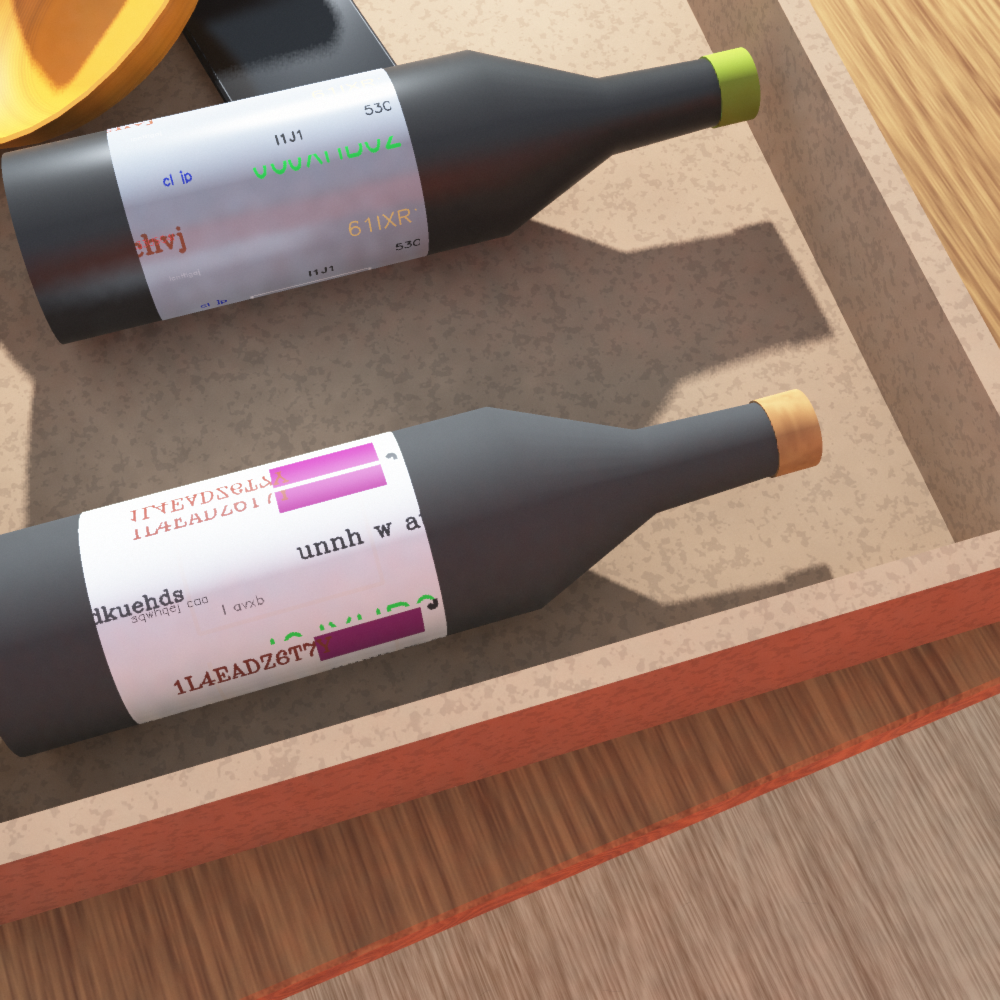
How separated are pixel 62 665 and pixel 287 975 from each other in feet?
0.430

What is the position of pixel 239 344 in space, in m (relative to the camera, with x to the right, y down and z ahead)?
(-0.109, -0.065, 0.559)

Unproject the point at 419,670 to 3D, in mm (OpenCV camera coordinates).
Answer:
(-30, 64, 500)

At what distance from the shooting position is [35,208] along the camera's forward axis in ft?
1.611

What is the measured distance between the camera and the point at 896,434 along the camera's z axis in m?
0.546

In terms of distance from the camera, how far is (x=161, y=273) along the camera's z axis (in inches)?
19.95

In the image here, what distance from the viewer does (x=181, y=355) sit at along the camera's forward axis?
0.557 meters

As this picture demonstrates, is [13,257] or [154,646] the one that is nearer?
[154,646]

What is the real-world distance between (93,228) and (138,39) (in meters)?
0.085

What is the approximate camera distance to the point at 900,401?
21.23 inches

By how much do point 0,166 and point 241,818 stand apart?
0.331 meters

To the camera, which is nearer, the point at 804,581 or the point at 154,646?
the point at 154,646

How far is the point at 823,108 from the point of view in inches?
21.12

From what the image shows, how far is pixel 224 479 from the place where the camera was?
1.514 feet

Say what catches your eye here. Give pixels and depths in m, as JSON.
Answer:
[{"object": "bottle", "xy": [332, 178], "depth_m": 0.507}]

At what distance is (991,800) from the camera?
1.397m

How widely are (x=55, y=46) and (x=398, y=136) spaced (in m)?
0.208

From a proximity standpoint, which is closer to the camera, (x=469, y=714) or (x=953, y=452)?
(x=469, y=714)
